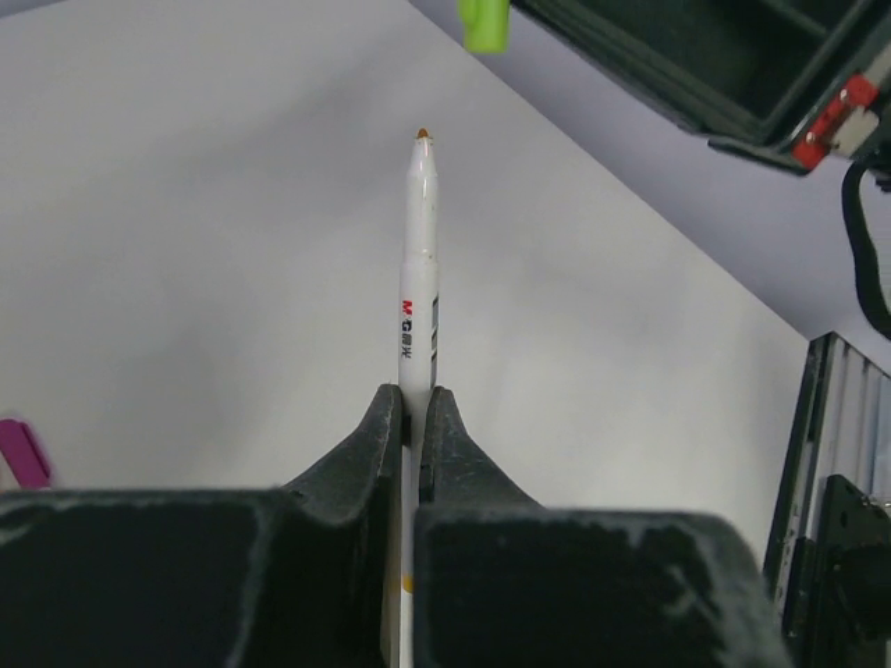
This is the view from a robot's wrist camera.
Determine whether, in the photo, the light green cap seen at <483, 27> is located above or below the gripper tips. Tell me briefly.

In the photo, the light green cap seen at <483, 27> is above the gripper tips.

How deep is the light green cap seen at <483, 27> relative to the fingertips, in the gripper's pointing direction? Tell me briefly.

0.059 m more.

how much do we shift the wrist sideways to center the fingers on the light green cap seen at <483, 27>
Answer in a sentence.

I'd say 0.008 m to the right.

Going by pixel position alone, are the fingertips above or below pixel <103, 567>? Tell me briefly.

In the 2D image, the fingertips are above pixel <103, 567>.

